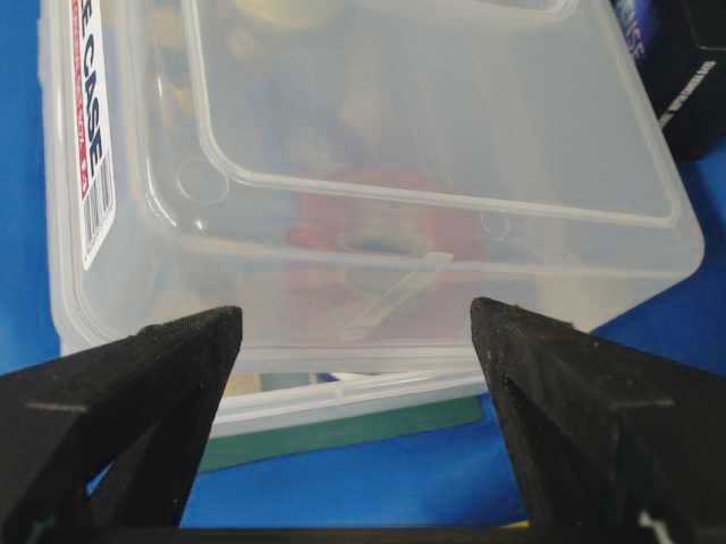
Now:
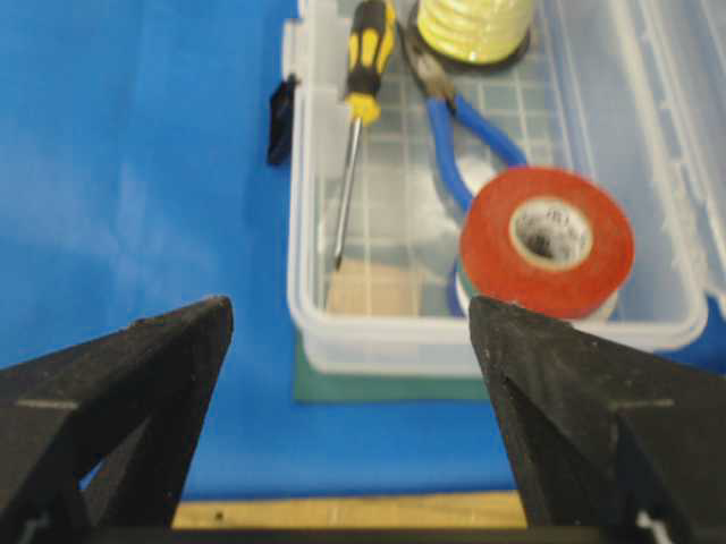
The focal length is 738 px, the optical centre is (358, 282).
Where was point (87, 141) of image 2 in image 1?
out of view
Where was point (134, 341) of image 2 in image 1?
on the gripper
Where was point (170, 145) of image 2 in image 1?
out of view
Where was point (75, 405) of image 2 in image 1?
on the gripper
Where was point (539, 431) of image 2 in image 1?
on the gripper
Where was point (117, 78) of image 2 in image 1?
out of view
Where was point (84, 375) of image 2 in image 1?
on the gripper
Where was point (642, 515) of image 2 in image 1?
on the gripper
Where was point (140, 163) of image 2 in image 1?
out of view
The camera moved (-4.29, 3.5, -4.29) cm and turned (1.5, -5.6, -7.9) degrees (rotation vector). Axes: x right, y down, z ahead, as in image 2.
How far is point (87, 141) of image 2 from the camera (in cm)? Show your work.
Match in image 1: out of view, so can't triangulate
Estimated depth ≈ 42.3 cm
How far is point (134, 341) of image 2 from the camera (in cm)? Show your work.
Match in image 1: it moves with the camera, so can't triangulate
Estimated depth ≈ 11.6 cm
